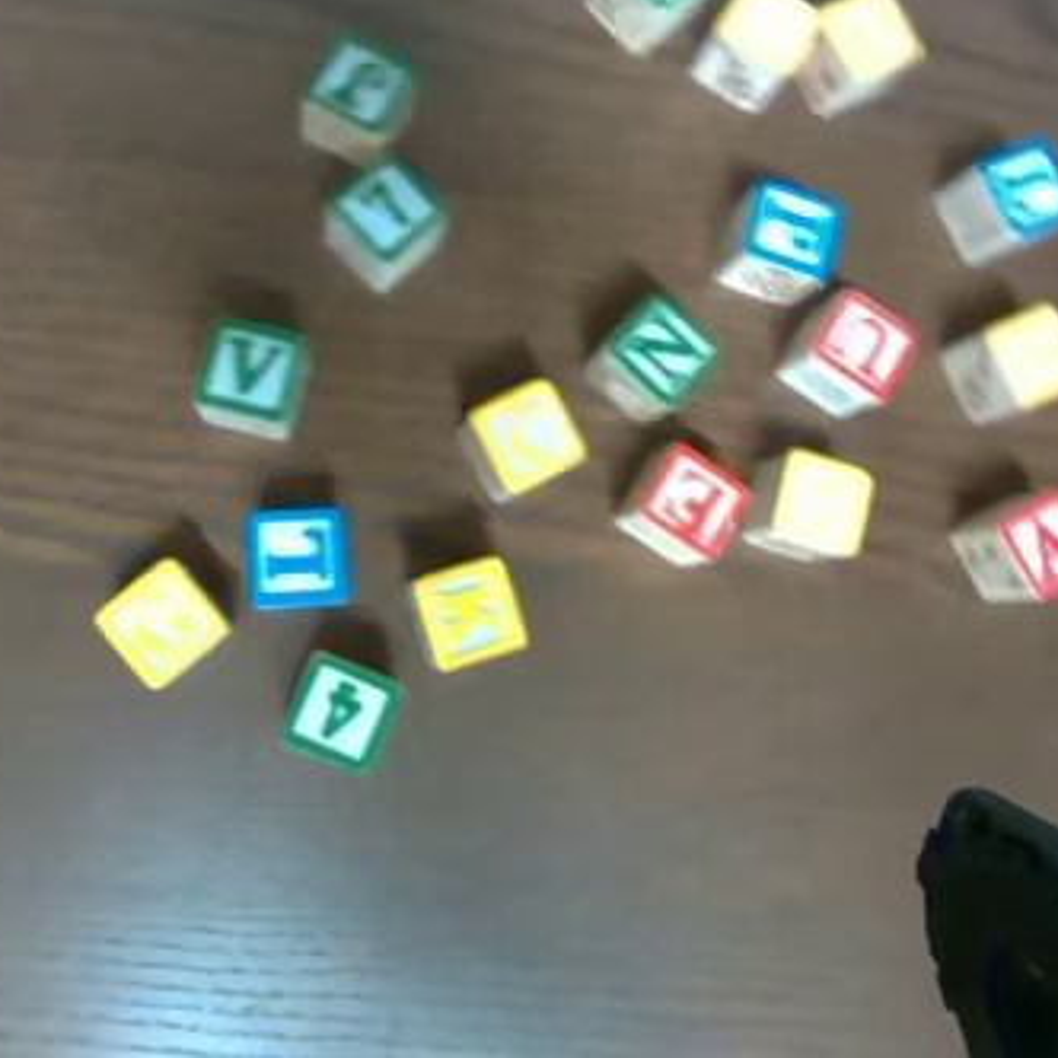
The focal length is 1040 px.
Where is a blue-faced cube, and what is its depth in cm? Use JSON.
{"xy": [782, 234], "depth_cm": 36.2}
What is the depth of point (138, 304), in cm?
36.5
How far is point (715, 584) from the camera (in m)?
0.374
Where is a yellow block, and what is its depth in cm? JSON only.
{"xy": [160, 623], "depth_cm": 32.1}
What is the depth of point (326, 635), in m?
0.356
